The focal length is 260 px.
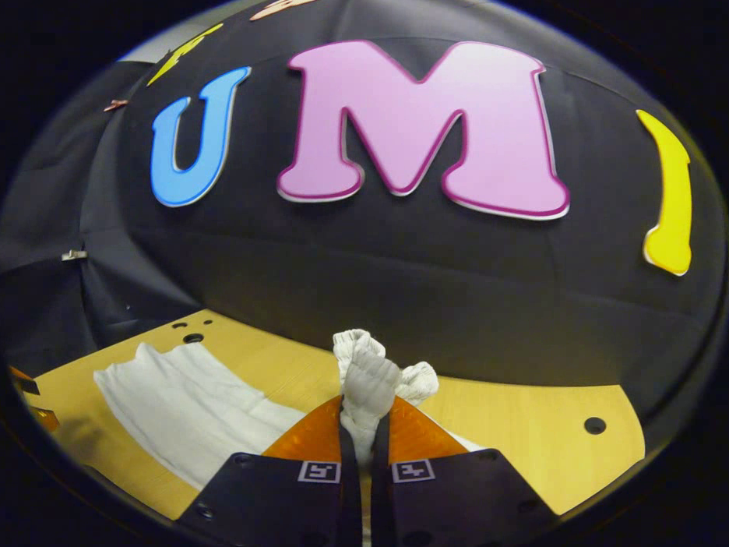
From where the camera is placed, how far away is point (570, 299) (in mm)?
305

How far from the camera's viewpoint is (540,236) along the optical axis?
0.281 metres

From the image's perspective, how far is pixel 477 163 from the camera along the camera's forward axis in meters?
0.264

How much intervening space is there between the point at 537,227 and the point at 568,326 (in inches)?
8.62

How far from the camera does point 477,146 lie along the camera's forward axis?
253 millimetres

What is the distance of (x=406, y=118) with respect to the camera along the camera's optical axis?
10.41 inches

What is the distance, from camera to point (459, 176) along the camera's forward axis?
0.280 meters

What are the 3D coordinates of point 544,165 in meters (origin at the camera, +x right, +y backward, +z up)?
(0.236, -0.232, 0.162)

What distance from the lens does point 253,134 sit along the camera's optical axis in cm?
33.7

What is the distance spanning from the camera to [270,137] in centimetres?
33.4

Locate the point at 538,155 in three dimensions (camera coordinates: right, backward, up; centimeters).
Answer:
(22.7, -22.9, 17.6)

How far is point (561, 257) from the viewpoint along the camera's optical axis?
284 mm

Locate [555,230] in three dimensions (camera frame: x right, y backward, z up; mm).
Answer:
(269, -269, 72)
